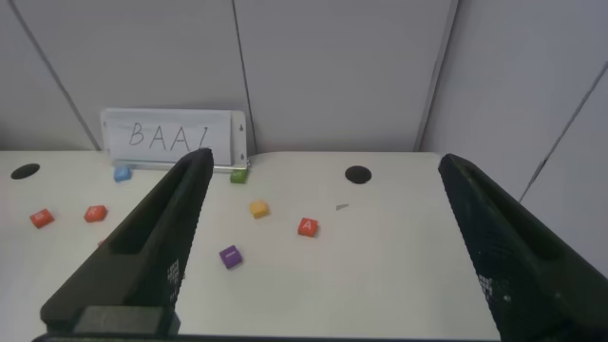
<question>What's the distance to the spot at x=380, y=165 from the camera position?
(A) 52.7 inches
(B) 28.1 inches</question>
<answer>B</answer>
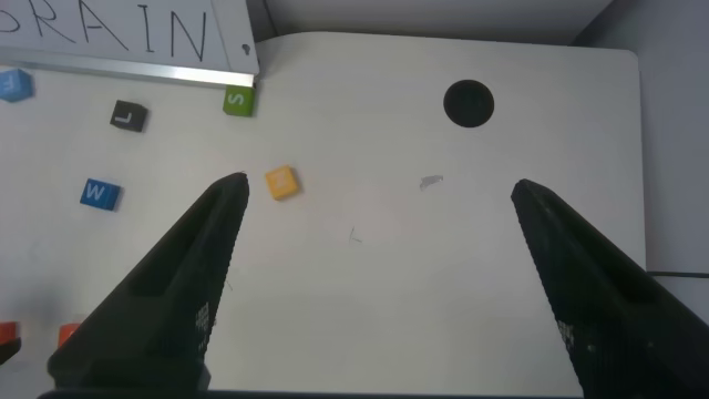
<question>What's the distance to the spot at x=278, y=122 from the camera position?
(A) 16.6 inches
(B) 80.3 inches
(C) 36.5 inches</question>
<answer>A</answer>
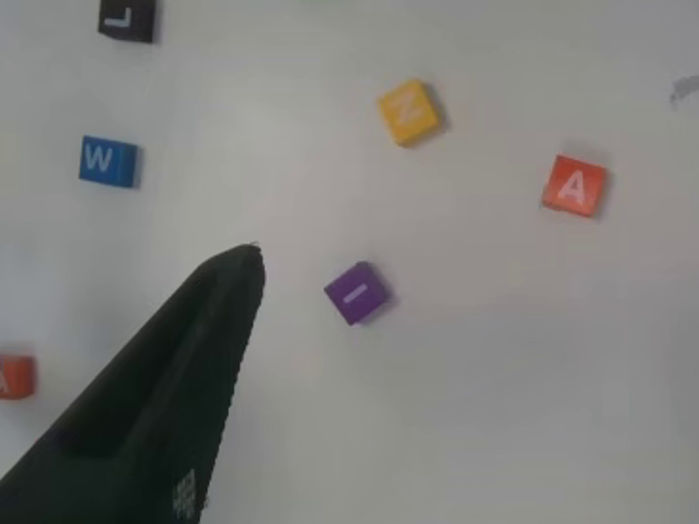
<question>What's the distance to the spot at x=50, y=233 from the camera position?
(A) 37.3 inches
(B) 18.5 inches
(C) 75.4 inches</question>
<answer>B</answer>
